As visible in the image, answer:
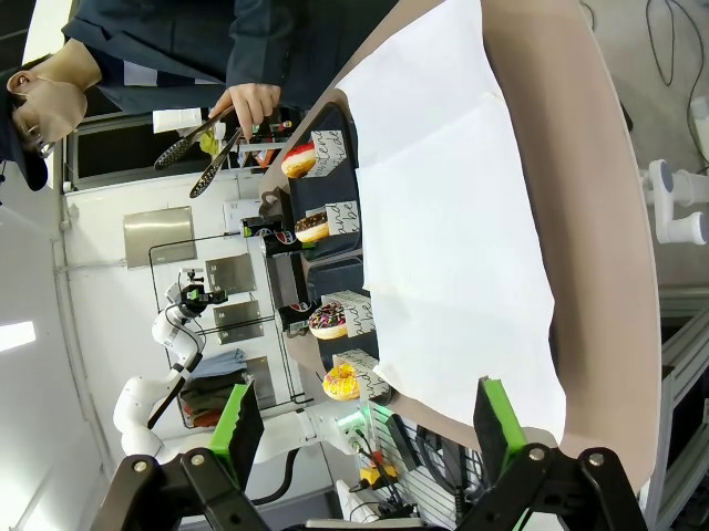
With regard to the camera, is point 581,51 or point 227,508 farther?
point 581,51

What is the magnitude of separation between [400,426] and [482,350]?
25.56 inches

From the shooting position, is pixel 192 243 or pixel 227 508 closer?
pixel 227 508

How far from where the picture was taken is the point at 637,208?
241 millimetres

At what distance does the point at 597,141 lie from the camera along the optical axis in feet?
0.86

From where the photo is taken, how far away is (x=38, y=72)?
1.723 ft

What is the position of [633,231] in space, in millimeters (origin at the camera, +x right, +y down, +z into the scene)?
(207, -31, 248)

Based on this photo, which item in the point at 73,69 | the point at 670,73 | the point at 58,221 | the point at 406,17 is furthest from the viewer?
the point at 58,221

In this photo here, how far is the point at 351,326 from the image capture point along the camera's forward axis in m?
0.67

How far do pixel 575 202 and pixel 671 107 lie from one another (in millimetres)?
987

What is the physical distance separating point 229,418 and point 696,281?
4.256 ft

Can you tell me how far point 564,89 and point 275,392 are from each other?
15.817 ft

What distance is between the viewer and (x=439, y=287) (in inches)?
17.65

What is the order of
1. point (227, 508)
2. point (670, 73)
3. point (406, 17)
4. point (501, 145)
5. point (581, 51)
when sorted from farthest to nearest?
point (670, 73), point (406, 17), point (501, 145), point (581, 51), point (227, 508)

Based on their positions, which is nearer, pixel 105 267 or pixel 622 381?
pixel 622 381

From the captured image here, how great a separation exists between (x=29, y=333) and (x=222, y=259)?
2301 mm

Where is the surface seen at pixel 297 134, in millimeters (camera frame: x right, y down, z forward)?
(-133, -319, 877)

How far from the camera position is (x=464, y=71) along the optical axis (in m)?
0.35

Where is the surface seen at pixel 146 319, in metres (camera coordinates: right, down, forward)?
(-2.299, 0.505, 4.000)

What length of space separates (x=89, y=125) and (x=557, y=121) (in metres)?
4.78

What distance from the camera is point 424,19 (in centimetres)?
36.8

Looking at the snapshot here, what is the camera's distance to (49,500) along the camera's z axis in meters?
2.27

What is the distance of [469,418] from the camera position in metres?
0.43
